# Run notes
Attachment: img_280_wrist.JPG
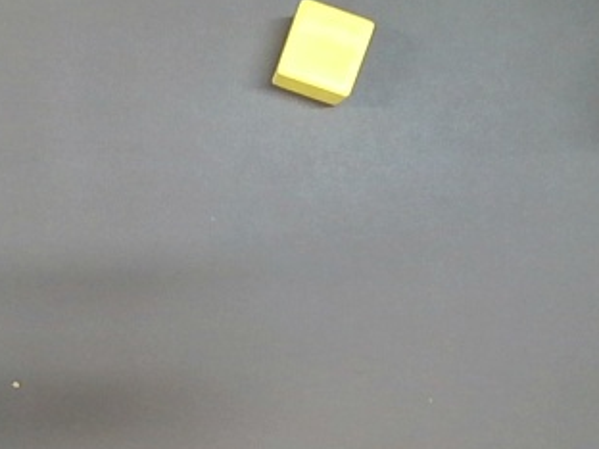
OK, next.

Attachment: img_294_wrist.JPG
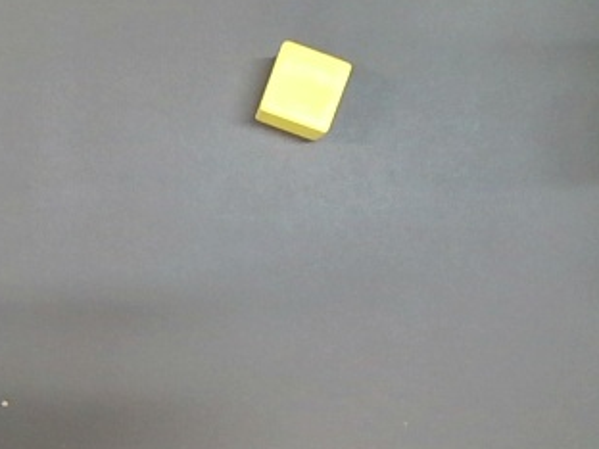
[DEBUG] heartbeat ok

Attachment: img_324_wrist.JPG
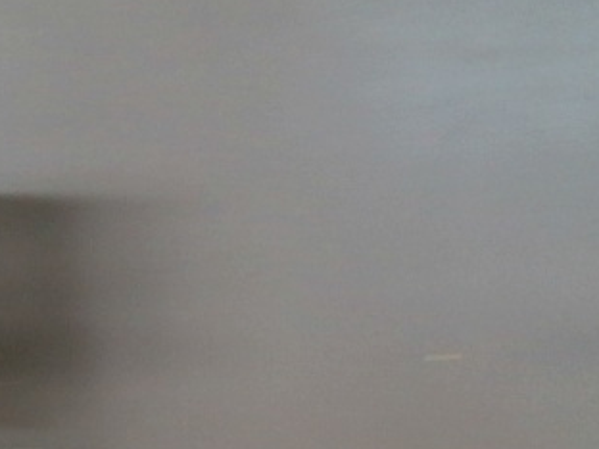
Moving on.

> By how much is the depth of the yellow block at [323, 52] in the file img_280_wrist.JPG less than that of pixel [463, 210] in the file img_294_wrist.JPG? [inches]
3.5
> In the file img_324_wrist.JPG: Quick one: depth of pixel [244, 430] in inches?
21.3
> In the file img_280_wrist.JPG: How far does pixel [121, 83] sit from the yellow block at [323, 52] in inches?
5.7
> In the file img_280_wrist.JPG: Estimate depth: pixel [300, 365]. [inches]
21.9
